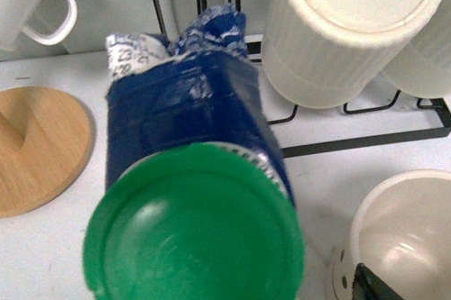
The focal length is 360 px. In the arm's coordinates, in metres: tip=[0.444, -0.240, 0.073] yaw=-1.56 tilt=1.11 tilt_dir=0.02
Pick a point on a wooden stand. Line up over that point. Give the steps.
Wooden stand: pixel (18, 153)
Going straight down, the gripper lands at: (274, 265)
Gap right in the image: about -0.186 m
Gap up in the image: about 0.141 m
Image right, in the arm's axes = (cos(yaw), sin(yaw)) = (cos(-1.56), sin(-1.56)) = (0.011, -1.000)
Image up, in the arm's axes = (-sin(yaw), cos(yaw)) = (1.000, 0.011)
Move = gap right * image right + gap up * image up = -0.186 * (0.011, -1.000) + 0.141 * (1.000, 0.011) = (0.139, 0.188) m
New position = tip + move = (0.444, -0.240) + (0.139, 0.188) = (0.583, -0.052) m
Distance to move = sqrt(0.139^2 + 0.188^2) = 0.234 m
Lined up already (within 0.02 m)? 0.234 >= 0.02, so no
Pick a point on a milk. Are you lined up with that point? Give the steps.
Milk: pixel (203, 230)
Going straight down, the gripper lands at: (274, 265)
Gap right in the image: about -0.016 m
Gap up in the image: about -0.013 m (measured parallel to the ground, though from here the point appears above the landing spot)
Image right, in the arm's axes = (cos(yaw), sin(yaw)) = (cos(-1.56), sin(-1.56)) = (0.011, -1.000)
Image up, in the arm's axes = (-sin(yaw), cos(yaw)) = (1.000, 0.011)
Move = gap right * image right + gap up * image up = -0.016 * (0.011, -1.000) + (-0.013) * (1.000, 0.011) = (-0.013, 0.016) m
New position = tip + move = (0.444, -0.240) + (-0.013, 0.016) = (0.431, -0.224) m
Distance to move = sqrt((-0.013)^2 + 0.016^2) = 0.021 m
Lined up (within 0.02 m)? 0.021 >= 0.02, so no
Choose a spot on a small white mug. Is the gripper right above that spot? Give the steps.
Small white mug: pixel (9, 4)
Going straight down, the gripper lands at: (274, 265)
Gap right in the image: about -0.142 m
Gap up in the image: about 0.158 m
Image right, in the arm's axes = (cos(yaw), sin(yaw)) = (cos(-1.56), sin(-1.56)) = (0.011, -1.000)
Image up, in the arm's axes = (-sin(yaw), cos(yaw)) = (1.000, 0.011)
Move = gap right * image right + gap up * image up = -0.142 * (0.011, -1.000) + 0.158 * (1.000, 0.011) = (0.156, 0.144) m
New position = tip + move = (0.444, -0.240) + (0.156, 0.144) = (0.600, -0.096) m
Distance to move = sqrt(0.156^2 + 0.144^2) = 0.212 m
Lined up (within 0.02 m)? 0.212 >= 0.02, so no
